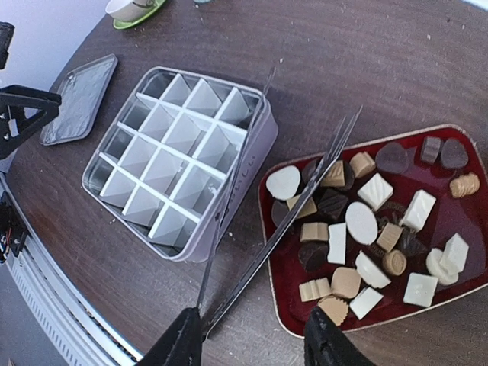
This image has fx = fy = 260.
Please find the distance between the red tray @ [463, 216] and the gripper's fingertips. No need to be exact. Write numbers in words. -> ten inches
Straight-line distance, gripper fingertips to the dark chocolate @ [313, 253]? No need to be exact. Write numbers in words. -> five inches
